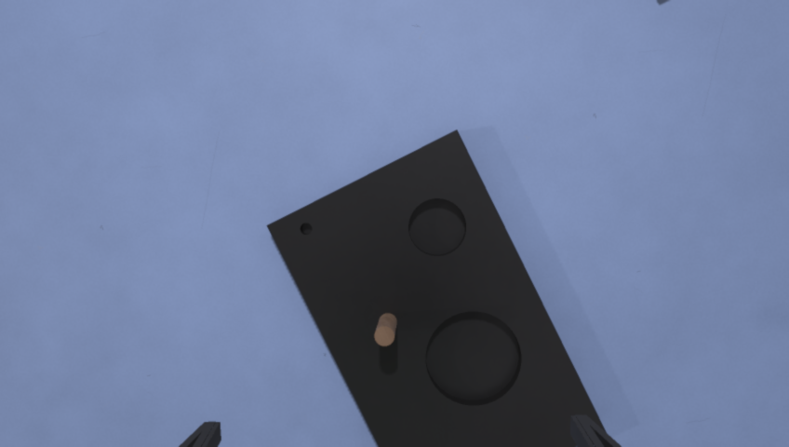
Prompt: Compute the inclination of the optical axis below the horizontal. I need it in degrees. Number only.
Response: 86

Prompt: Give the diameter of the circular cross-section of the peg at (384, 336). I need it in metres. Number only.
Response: 0.007

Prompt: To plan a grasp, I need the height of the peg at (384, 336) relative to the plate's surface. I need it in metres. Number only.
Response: 0.024

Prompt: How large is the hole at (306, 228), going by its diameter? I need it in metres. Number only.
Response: 0.005

